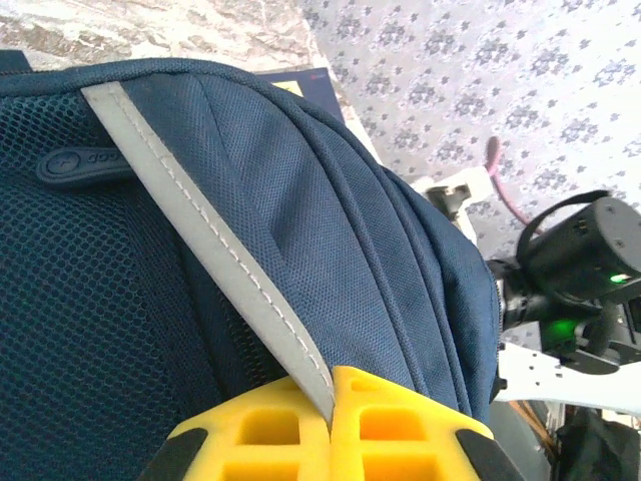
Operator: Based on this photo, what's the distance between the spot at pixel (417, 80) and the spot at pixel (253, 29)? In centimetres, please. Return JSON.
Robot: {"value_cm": 30.8}
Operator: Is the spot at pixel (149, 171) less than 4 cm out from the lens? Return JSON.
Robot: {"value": false}
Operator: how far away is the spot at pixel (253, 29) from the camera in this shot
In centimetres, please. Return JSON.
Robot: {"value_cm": 57.9}
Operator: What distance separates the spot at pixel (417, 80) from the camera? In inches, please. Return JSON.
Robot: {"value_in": 28.1}
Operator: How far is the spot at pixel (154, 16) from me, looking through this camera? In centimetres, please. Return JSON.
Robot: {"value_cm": 45.4}
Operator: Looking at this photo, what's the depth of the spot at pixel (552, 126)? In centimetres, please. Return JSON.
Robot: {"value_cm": 63.1}
